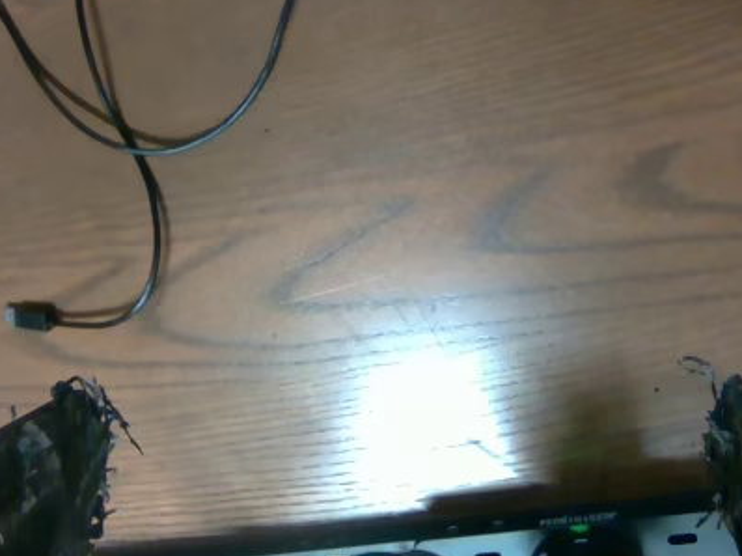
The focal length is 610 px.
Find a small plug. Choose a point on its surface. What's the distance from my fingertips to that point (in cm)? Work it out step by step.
Where the fingertips would meet: at (392, 443), depth ≈ 9.5 cm
Small plug: at (32, 316), depth ≈ 42.0 cm
Forward = object depth − fingertip depth = 42.0 − 9.5 = 32.5 cm
Right of the fingertips ≈ -25.2 cm
Down from the fingertips ≈ 3.1 cm
Straight-line distance = √(forward² + right² + down²) = √(32.5² + (-25.2)² + 3.1²) = 41.2 cm
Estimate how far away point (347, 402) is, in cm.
39.3
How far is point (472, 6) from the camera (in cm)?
35.7
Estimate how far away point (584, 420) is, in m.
0.37
